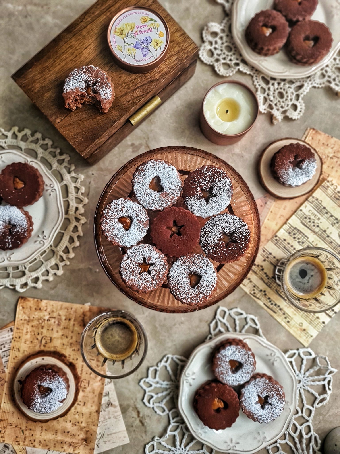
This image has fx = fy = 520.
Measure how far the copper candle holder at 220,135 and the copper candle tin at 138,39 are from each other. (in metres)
Roughly 0.14 metres.
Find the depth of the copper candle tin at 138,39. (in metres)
Roughly 0.58 metres.
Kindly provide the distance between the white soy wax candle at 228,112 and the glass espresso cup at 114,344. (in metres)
Roughly 0.31 metres.
